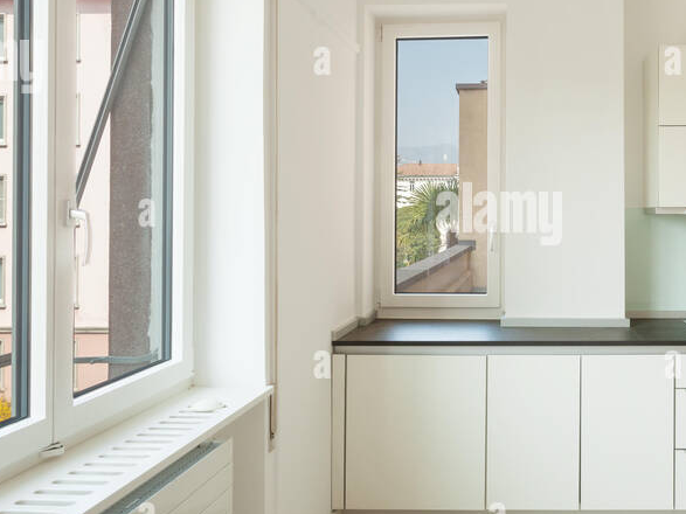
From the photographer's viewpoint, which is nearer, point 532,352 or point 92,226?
point 92,226

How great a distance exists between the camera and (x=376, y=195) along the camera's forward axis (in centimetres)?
401

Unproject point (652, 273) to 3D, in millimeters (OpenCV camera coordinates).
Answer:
(1508, 83, 3672)

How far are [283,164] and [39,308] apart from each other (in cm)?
102

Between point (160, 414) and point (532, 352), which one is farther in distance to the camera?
point (532, 352)

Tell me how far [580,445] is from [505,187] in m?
1.26

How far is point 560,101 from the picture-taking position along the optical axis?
352cm

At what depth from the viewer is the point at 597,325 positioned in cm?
348

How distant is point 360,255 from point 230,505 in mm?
1776

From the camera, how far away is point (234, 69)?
2.51 metres

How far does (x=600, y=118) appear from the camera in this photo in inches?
137

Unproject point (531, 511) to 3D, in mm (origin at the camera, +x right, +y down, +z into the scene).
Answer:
(794, 1075, 3251)

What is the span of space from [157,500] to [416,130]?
2.58m

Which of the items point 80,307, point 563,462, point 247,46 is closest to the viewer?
point 80,307

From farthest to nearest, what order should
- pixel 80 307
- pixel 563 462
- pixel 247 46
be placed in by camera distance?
pixel 563 462 → pixel 247 46 → pixel 80 307

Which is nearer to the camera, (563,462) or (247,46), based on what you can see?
(247,46)

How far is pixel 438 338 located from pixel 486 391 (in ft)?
0.99

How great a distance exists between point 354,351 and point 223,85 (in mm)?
1282

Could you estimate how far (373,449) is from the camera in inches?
131

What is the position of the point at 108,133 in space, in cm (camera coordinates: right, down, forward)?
(-57, -31, 217)

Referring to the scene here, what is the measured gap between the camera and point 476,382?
3232 millimetres

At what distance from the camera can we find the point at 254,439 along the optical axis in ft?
8.11

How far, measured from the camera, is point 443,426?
3269mm
